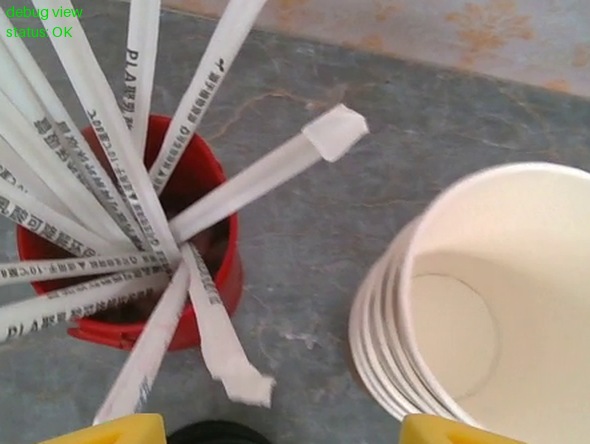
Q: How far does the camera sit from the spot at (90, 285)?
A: 0.216 m.
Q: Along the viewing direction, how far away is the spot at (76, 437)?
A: 0.077 m.
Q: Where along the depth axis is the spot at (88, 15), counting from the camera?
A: 0.397 m.
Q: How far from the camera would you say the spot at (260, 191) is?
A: 0.205 m.
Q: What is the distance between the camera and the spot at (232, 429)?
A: 0.251 m.
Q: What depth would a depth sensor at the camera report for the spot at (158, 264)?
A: 0.259 m.
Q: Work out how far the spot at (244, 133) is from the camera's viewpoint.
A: 0.368 m.
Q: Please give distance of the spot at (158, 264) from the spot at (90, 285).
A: 0.047 m.
